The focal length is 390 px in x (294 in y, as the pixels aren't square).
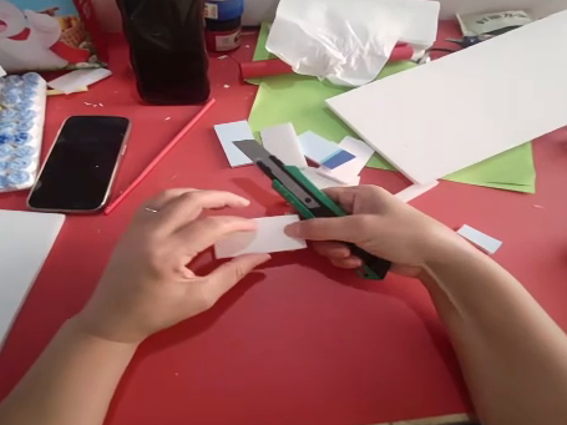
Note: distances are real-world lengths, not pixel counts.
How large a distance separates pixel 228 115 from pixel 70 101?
18.4 centimetres

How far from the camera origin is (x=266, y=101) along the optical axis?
0.43m

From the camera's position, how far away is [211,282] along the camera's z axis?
0.885 ft

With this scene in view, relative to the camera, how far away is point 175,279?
0.820 feet

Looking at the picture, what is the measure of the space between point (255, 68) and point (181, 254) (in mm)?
322

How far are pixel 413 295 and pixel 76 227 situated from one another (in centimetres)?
29.6

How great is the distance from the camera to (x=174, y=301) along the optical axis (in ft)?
0.83

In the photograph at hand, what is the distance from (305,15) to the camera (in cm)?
41.7

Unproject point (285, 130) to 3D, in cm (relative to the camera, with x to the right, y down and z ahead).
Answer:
(0.2, -11.6, 40.0)

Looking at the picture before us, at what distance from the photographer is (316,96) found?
44.1 cm

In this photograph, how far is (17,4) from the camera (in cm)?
30.9

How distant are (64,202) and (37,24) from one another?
1.249 ft

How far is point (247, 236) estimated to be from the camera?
31.2 centimetres

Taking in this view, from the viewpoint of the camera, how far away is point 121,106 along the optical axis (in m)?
0.40

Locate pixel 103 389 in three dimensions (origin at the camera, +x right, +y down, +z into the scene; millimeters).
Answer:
(-112, 142, 250)

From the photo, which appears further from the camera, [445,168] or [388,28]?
[388,28]

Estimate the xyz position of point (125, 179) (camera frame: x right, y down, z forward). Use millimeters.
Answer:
(-155, -42, 360)

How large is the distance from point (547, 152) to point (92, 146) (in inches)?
25.04

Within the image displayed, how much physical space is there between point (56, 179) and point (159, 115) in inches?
13.31
